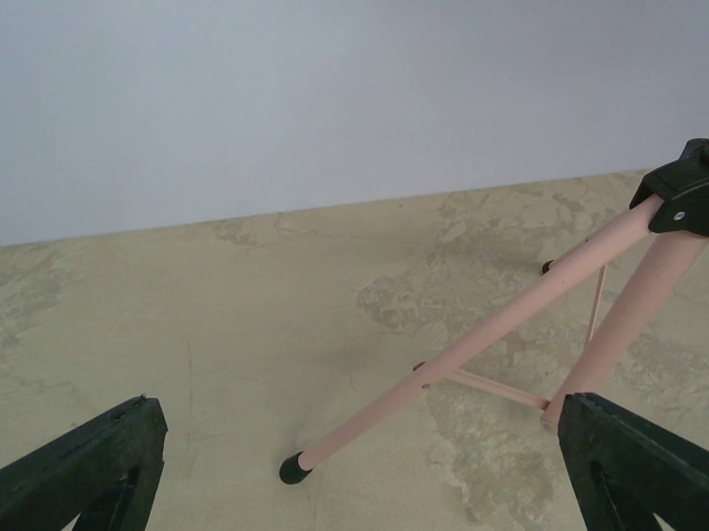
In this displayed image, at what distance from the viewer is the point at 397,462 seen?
351 millimetres

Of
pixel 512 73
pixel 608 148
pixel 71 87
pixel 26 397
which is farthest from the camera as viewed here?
pixel 608 148

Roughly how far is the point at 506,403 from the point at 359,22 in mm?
401

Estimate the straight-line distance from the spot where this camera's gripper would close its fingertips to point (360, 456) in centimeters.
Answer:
28.6

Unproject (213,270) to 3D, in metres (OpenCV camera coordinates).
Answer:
(-0.167, 0.004, 0.507)

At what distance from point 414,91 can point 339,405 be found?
1.186 ft

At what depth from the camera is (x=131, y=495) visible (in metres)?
0.08

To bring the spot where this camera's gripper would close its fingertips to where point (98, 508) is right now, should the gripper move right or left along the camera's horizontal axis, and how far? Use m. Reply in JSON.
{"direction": "left", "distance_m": 0.049}

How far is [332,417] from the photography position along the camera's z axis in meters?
0.38

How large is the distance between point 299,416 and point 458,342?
194 mm

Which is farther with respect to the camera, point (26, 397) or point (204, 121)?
point (204, 121)

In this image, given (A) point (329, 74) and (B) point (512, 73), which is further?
(B) point (512, 73)

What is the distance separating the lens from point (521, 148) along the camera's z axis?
23.50 inches

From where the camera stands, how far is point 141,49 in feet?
1.37

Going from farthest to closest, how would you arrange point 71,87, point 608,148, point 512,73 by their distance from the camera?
point 608,148
point 512,73
point 71,87

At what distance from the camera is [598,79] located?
545 mm

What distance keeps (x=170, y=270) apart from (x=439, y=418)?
34.3 centimetres

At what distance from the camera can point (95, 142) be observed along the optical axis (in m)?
0.47

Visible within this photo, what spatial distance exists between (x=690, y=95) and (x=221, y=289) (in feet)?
2.23

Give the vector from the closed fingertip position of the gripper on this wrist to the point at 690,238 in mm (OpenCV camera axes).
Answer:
(151, -47, 100)

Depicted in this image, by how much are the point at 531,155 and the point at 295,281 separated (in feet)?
1.24

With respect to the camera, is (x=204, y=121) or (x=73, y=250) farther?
(x=73, y=250)

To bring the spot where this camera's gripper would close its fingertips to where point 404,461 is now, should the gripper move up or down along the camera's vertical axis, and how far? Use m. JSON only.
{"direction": "down", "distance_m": 0.125}

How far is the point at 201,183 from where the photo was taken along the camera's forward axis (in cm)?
53.3

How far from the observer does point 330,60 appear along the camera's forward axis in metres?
0.46

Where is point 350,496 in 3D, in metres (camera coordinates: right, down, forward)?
(-0.004, 0.178, 0.333)

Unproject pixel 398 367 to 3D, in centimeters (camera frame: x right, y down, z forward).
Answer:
(4.0, 9.7, 41.5)
